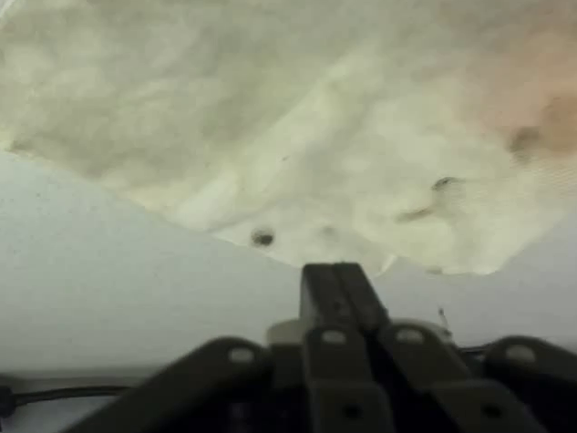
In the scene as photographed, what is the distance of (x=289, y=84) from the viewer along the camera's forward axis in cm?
29.4

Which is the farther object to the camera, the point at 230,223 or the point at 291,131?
the point at 230,223

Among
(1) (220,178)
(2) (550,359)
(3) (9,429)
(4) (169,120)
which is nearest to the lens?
(2) (550,359)

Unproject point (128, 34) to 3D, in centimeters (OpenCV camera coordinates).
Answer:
(-6.4, -7.3, 26.2)

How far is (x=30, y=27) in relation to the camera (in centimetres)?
25.5

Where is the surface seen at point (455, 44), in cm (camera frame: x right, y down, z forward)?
(6.6, -6.9, 27.9)

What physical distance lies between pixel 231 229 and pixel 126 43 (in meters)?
0.162

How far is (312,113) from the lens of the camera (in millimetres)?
311

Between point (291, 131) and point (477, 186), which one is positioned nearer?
point (291, 131)

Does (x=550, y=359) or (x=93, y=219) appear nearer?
(x=550, y=359)

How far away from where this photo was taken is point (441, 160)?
0.350 m

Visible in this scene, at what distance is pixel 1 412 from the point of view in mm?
621

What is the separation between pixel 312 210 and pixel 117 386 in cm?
36.4

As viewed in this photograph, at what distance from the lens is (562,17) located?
27.1 cm

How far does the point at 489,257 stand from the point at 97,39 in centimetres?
29.4

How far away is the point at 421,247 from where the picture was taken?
0.436m

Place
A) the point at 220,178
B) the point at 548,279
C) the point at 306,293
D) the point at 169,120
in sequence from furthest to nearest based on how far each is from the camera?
the point at 548,279 → the point at 220,178 → the point at 169,120 → the point at 306,293

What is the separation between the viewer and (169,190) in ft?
1.190

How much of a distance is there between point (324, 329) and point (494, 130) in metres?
0.227

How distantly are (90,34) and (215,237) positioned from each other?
0.179m

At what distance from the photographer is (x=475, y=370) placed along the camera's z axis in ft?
0.421

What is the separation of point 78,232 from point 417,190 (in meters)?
0.202

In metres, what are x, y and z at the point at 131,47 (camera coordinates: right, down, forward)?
(-0.064, -0.069, 0.268)
